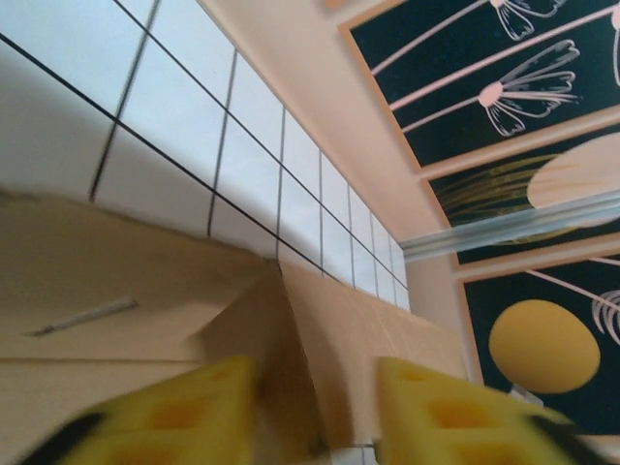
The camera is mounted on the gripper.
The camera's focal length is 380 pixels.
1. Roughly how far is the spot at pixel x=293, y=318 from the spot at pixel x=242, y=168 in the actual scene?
30.9 cm.
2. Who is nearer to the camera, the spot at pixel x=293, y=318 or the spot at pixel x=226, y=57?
The spot at pixel x=293, y=318.
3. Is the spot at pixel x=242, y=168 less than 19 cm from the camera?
No.
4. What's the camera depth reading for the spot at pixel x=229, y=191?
36.0 cm.
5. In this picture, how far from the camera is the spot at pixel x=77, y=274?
20.7 cm.
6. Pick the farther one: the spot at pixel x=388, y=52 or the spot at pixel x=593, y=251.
The spot at pixel x=593, y=251.
